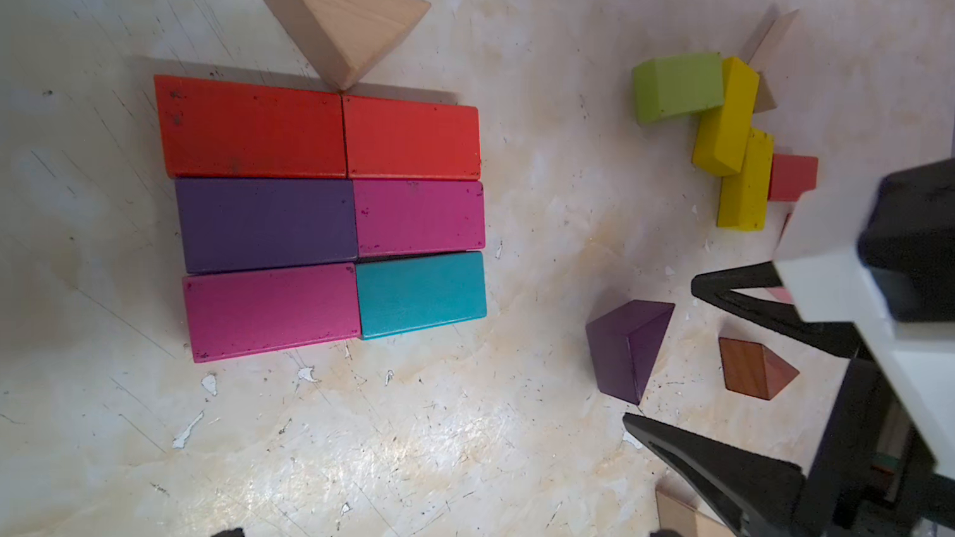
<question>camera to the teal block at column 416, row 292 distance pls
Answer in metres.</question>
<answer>0.183</answer>
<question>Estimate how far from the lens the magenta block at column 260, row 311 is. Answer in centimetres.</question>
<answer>15.5</answer>
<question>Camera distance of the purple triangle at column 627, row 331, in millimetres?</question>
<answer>228</answer>
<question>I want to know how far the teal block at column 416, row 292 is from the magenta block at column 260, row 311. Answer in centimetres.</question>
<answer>6.3</answer>
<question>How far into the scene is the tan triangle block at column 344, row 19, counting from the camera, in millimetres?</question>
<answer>144</answer>
